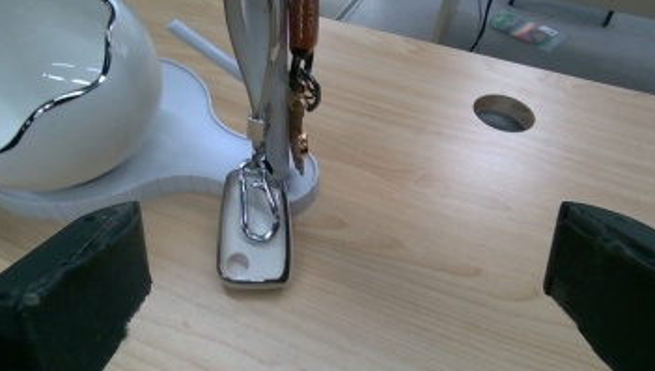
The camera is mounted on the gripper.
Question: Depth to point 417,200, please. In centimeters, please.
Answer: 27.4 cm

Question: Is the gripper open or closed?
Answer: Open

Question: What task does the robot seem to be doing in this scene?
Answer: Handling keys on a stand

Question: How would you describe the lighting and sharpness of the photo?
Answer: Evenly lit, slightly soft

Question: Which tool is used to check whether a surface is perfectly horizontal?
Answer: A spirit level

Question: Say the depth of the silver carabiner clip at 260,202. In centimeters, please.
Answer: 23.2 cm

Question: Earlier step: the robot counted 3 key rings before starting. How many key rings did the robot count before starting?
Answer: The robot counted 3 key rings before starting.

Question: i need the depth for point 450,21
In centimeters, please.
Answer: 166.0 cm

